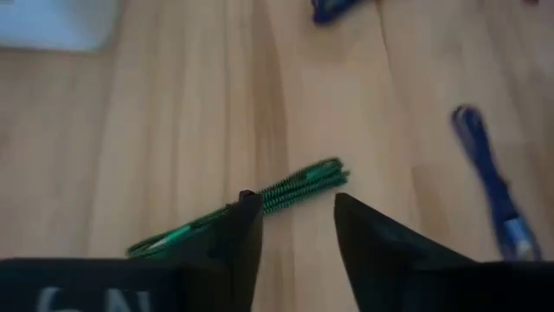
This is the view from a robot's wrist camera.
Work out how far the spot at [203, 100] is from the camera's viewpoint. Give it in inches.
Roughly 9.4 inches from the viewpoint.

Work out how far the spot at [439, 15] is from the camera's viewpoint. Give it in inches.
Roughly 12.5 inches from the viewpoint.

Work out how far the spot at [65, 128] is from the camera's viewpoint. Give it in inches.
Roughly 8.3 inches from the viewpoint.

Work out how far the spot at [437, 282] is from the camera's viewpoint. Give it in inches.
Roughly 2.0 inches from the viewpoint.

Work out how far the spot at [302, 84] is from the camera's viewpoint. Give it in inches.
Roughly 10.2 inches from the viewpoint.

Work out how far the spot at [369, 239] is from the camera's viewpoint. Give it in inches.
Roughly 3.0 inches from the viewpoint.

